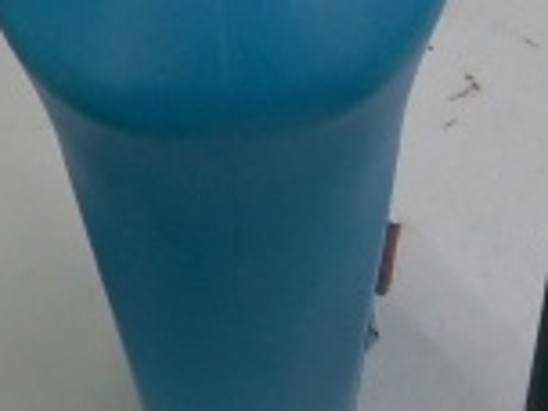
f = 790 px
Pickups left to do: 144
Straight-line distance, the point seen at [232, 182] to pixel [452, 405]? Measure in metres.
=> approx. 0.157 m
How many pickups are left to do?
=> 144 pickups
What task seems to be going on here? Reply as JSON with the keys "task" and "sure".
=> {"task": "unclear; possibly cleaning up or picking up small bits of debris from a pale surface", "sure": false}
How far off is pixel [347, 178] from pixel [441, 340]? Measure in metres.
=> approx. 0.153 m
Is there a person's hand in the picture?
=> No, there is no hand in view.
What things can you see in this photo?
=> There is a smooth blue object, a pale surface, some small brown bits, a reddish-brown piece and a dark shape at the right edge.
